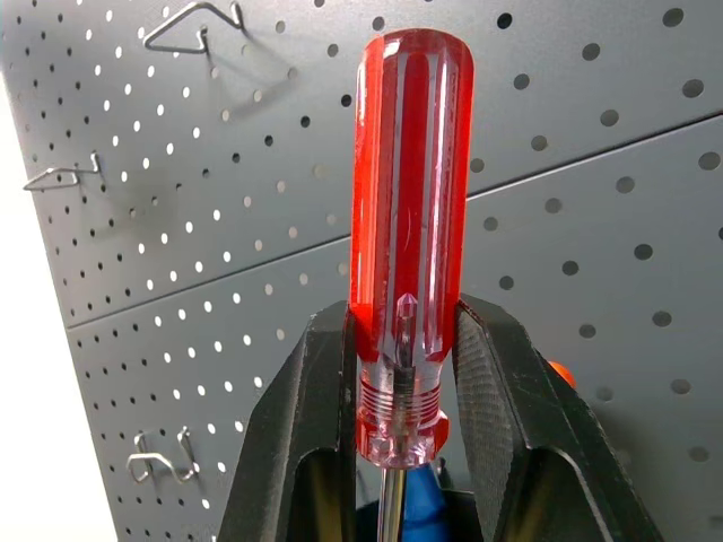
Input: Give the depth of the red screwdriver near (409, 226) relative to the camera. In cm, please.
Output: around 9.0 centimetres
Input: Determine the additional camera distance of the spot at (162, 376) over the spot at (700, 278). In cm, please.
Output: around 16.3 centimetres
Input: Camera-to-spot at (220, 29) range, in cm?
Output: around 26.3 centimetres
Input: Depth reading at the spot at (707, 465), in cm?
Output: around 17.0 centimetres
